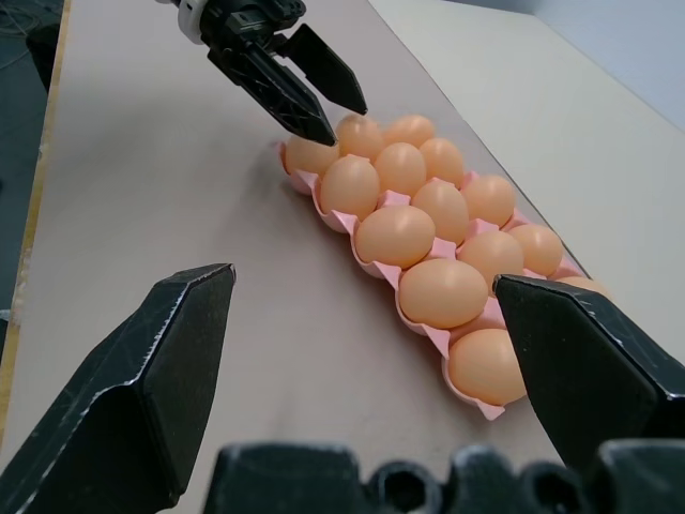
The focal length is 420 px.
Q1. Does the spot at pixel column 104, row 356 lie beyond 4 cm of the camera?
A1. yes

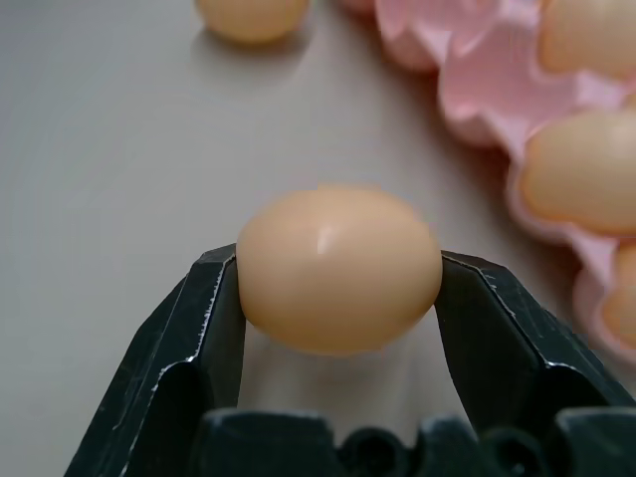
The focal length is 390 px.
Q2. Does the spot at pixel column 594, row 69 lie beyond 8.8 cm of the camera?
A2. yes

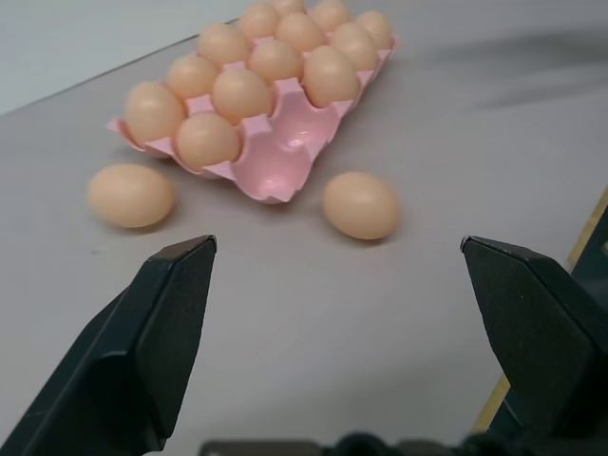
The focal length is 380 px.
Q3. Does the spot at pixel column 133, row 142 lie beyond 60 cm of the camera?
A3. no

